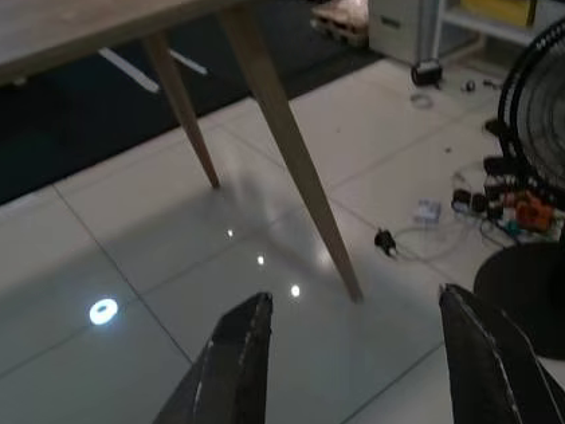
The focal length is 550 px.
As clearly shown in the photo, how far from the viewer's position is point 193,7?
2.055 ft

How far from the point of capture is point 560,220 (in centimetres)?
121.8

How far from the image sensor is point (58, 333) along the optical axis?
3.768ft

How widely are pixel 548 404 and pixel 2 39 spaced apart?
64.9cm

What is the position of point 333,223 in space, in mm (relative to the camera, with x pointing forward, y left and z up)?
(995, -95, -22)

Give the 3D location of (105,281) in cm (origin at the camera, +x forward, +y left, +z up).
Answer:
(125.5, 39.5, -15.7)

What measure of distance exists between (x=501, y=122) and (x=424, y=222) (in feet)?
1.48

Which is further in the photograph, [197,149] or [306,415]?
[197,149]

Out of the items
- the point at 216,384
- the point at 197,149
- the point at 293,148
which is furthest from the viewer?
the point at 197,149

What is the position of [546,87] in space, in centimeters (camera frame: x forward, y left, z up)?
(79.0, -38.9, 18.2)

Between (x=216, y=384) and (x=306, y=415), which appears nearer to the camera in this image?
(x=216, y=384)

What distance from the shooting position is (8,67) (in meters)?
0.54

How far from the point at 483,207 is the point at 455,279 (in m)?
0.23

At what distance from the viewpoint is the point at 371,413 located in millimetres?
916

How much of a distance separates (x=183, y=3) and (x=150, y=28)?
47 millimetres

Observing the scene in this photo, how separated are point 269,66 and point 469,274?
0.63 m

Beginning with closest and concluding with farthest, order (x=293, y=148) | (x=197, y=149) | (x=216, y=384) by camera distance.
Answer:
(x=216, y=384) → (x=293, y=148) → (x=197, y=149)

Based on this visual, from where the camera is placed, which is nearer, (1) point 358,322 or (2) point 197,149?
(1) point 358,322

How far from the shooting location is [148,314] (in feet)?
3.81

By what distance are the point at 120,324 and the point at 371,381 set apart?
534 mm

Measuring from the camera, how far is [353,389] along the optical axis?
3.142 ft

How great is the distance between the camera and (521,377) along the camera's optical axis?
0.08 meters

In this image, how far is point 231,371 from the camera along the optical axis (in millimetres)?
81
